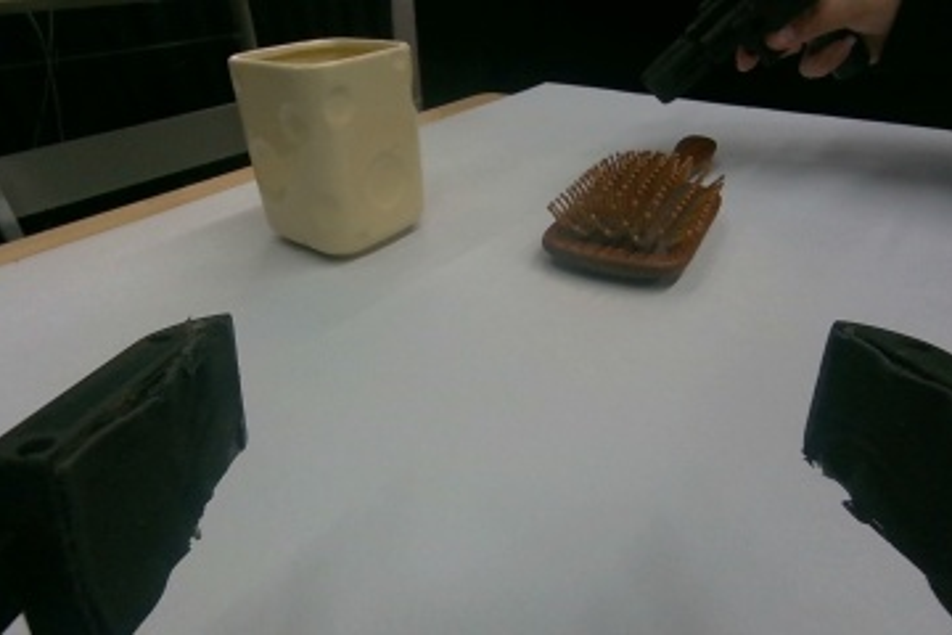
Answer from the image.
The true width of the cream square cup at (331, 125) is 0.10 m.
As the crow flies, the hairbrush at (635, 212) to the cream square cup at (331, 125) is 0.17 m.
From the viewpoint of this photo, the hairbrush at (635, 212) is 0.31 m away.
